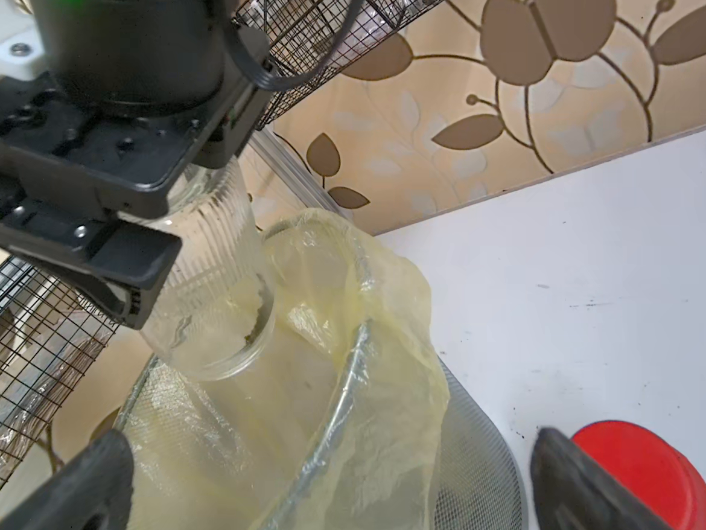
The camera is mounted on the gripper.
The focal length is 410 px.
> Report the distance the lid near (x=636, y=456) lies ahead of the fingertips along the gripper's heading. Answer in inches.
Roughly 3.3 inches.
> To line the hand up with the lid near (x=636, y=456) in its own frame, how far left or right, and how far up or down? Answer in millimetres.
You'd move 171 millimetres to the right and 125 millimetres down.
